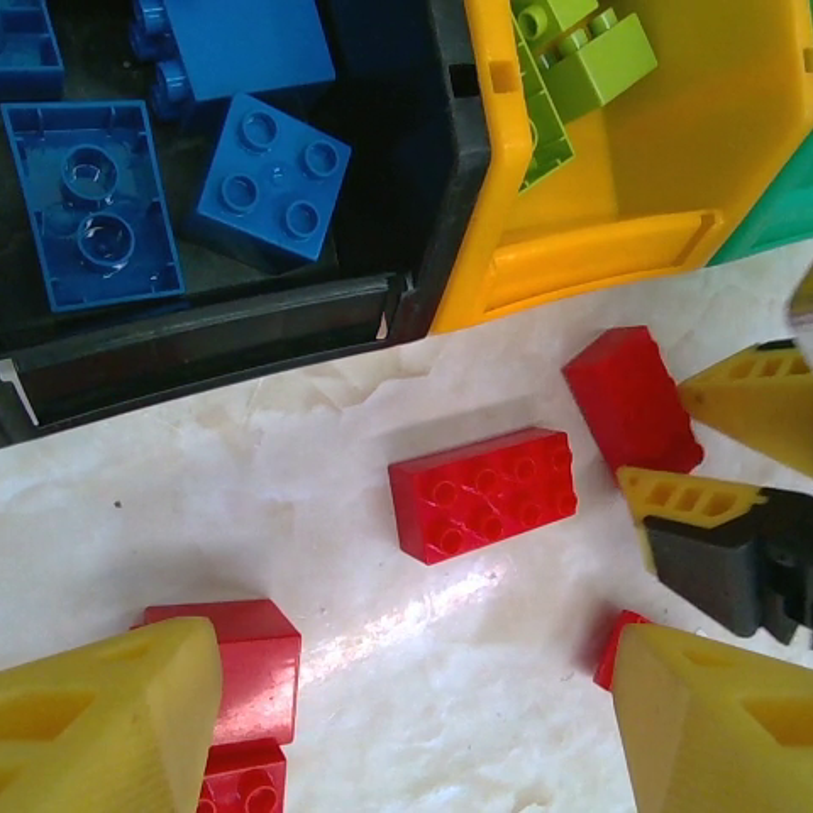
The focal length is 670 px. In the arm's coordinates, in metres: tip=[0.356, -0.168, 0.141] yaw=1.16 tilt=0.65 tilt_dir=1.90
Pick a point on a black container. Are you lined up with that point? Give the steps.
Black container: at (11, 371)
Going straight down, the gripper lands at: (216, 510)
Offset right in the picture ≈ -0.052 m
Offset up in the picture ≈ 0.040 m
Picture right, in the arm's axes = (cos(yaw), sin(yaw)) = (cos(1.16), sin(1.16)) = (0.399, 0.917)
Picture up, in the arm's axes = (-sin(yaw), cos(yaw)) = (-0.917, 0.399)
Move = offset right × picture right + offset up × picture up = -0.052 × (0.399, 0.917) + 0.040 × (-0.917, 0.399) = (-0.057, -0.032) m
Target = tip + move = (0.356, -0.168) + (-0.057, -0.032) = (0.299, -0.200) m
Distance to move = √((-0.057)² + (-0.032)²) = 0.065 m
Lined up (within 0.02 m)? 0.065 ≥ 0.02, so no
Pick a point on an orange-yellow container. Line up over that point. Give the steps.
Orange-yellow container: at (678, 160)
Going straight down, the gripper lands at: (216, 510)
Offset right in the picture ≈ 0.151 m
Offset up in the picture ≈ 0.120 m
Picture right, in the arm's axes = (cos(yaw), sin(yaw)) = (cos(1.16), sin(1.16)) = (0.399, 0.917)
Picture up, in the arm's axes = (-sin(yaw), cos(yaw)) = (-0.917, 0.399)
Move = offset right × picture right + offset up × picture up = 0.151 × (0.399, 0.917) + 0.120 × (-0.917, 0.399) = (-0.050, 0.186) m
Target = tip + move = (0.356, -0.168) + (-0.050, 0.186) = (0.306, 0.018) m
Distance to move = √((-0.050)² + 0.186²) = 0.193 m
Already lined up (within 0.02 m)? 0.193 ≥ 0.02, so no
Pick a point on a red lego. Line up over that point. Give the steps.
Red lego: at (466, 498)
Going straight down, the gripper lands at: (216, 510)
Offset right in the picture ≈ 0.077 m
Offset up in the picture ≈ 0.002 m
Picture right, in the arm's axes = (cos(yaw), sin(yaw)) = (cos(1.16), sin(1.16)) = (0.399, 0.917)
Picture up, in the arm's axes = (-sin(yaw), cos(yaw)) = (-0.917, 0.399)
Move = offset right × picture right + offset up × picture up = 0.077 × (0.399, 0.917) + 0.002 × (-0.917, 0.399) = (0.029, 0.071) m
Target = tip + move = (0.356, -0.168) + (0.029, 0.071) = (0.385, -0.097) m
Distance to move = √(0.029² + 0.071²) = 0.077 m
Already lined up (within 0.02 m)? 0.077 ≥ 0.02, so no
